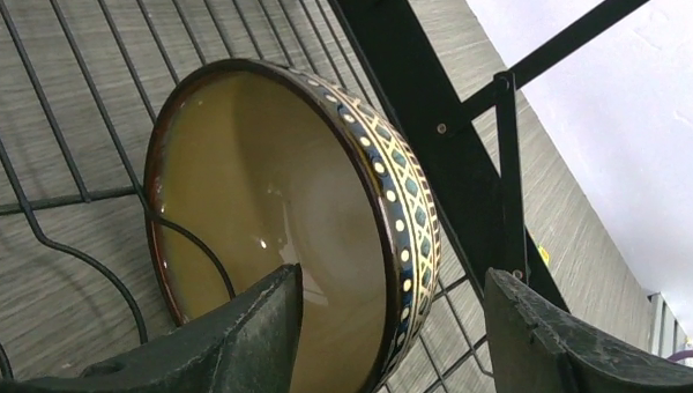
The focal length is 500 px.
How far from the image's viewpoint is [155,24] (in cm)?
25.9

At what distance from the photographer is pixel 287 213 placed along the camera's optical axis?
0.614ft

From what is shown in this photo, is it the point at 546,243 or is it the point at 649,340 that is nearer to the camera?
the point at 546,243

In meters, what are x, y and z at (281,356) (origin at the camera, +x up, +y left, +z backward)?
(-0.039, 0.016, -0.122)

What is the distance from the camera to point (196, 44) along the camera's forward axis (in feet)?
0.864

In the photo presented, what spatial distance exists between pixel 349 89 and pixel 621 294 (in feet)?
1.289

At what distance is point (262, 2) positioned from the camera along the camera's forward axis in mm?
312

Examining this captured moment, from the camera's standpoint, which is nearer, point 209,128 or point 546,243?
point 209,128

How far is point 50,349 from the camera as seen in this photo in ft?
0.550

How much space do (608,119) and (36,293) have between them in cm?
57.3

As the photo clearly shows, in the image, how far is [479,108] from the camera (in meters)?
0.282

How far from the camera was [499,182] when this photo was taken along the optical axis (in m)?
0.283

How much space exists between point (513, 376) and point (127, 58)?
21.0cm

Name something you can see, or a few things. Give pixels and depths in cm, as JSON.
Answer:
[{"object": "dish rack", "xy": [420, 90], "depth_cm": 30.2}, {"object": "brown patterned bowl", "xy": [282, 228], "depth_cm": 19.0}]

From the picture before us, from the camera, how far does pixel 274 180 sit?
0.185 metres

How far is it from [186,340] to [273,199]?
3.94 inches

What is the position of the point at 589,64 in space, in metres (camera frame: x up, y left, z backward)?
(0.151, -0.278, -0.549)

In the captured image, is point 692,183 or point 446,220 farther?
point 692,183
